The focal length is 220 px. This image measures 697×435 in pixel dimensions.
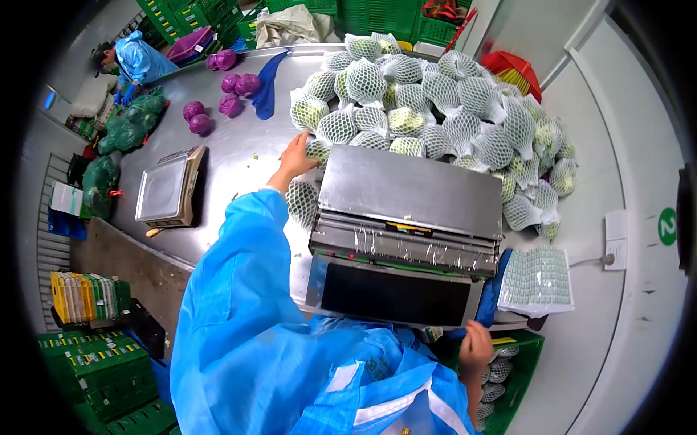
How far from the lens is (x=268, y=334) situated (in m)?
0.19

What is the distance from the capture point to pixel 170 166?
2.121 feet

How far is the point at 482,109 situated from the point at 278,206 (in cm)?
60.9

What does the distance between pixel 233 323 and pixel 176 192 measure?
0.69 meters

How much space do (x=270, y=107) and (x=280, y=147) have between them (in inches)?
7.55

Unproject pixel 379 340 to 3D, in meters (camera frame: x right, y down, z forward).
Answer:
(0.038, 0.176, 0.290)

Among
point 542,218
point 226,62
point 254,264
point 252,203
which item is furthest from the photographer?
point 226,62

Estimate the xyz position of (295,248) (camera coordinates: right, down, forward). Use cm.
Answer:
(-17.9, 9.0, 67.7)

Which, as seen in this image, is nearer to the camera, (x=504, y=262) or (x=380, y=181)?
(x=380, y=181)

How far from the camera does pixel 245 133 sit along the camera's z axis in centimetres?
77.8

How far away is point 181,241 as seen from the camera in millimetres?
693

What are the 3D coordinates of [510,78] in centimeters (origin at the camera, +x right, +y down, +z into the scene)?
(68.3, -61.3, 63.6)

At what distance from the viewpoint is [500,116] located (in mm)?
491

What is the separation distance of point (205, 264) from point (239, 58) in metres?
1.13

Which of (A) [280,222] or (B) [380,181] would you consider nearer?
(A) [280,222]

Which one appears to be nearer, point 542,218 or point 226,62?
point 542,218

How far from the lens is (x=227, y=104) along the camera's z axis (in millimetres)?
710

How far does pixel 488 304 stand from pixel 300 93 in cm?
93.6

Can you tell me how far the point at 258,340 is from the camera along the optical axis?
17.5cm

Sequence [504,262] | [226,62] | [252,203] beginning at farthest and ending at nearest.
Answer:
[226,62] > [504,262] > [252,203]

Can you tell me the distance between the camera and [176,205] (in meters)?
0.60

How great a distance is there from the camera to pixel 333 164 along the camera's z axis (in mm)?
553

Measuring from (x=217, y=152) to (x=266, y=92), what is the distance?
319mm
